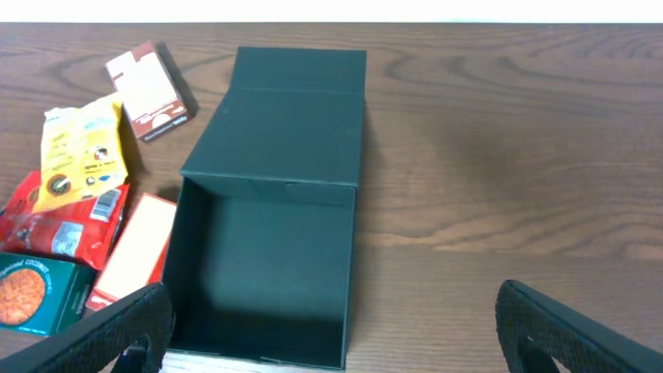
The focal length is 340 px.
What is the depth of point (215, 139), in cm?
41.6
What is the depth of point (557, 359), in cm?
7.1
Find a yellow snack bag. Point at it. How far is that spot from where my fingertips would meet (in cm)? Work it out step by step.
Where the fingertips would meet: at (327, 308), depth ≈ 9.5 cm
Yellow snack bag: at (84, 169), depth ≈ 43.5 cm
Ahead = object depth - fingertip depth = 43.5 - 9.5 = 34.0 cm
Right of the fingertips ≈ -31.8 cm
Down from the fingertips ≈ -5.5 cm
Straight-line distance = sqrt(ahead^2 + right^2 + down^2) = sqrt(34.0^2 + (-31.8)^2 + (-5.5)^2) = 46.9 cm
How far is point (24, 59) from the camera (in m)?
0.543
